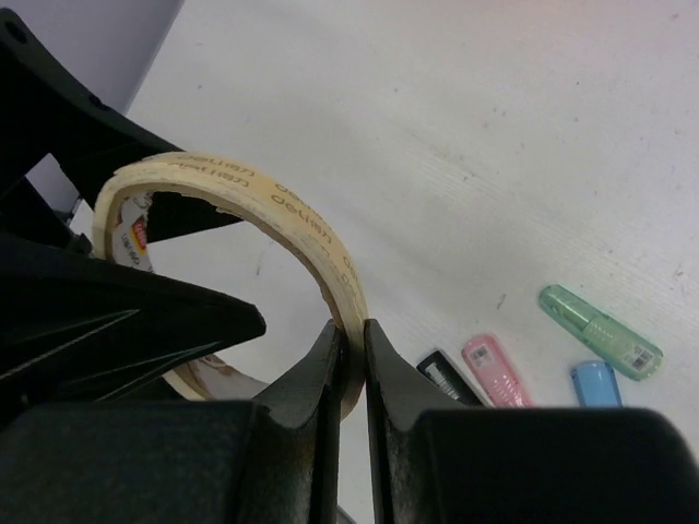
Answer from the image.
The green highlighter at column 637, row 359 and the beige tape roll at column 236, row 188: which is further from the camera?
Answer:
the green highlighter
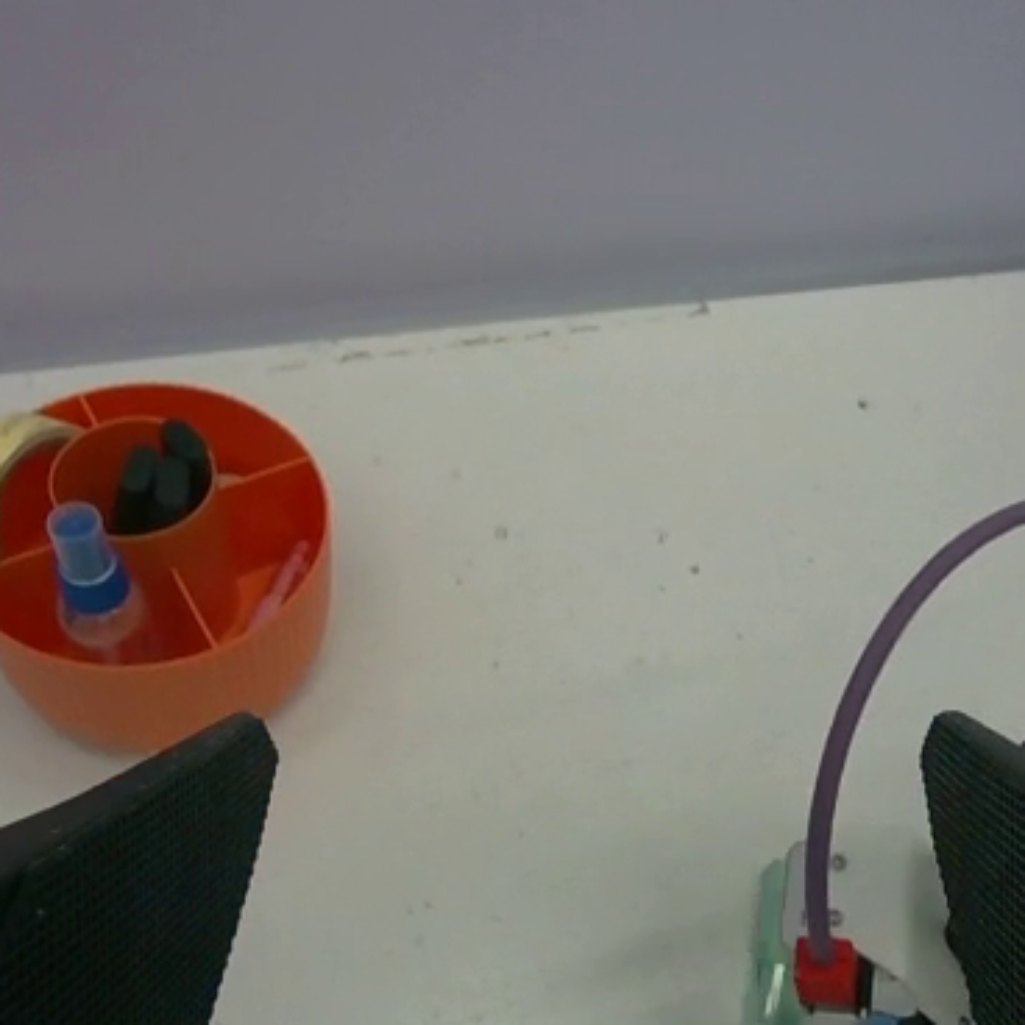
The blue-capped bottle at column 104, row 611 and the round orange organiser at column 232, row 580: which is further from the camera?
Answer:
the round orange organiser
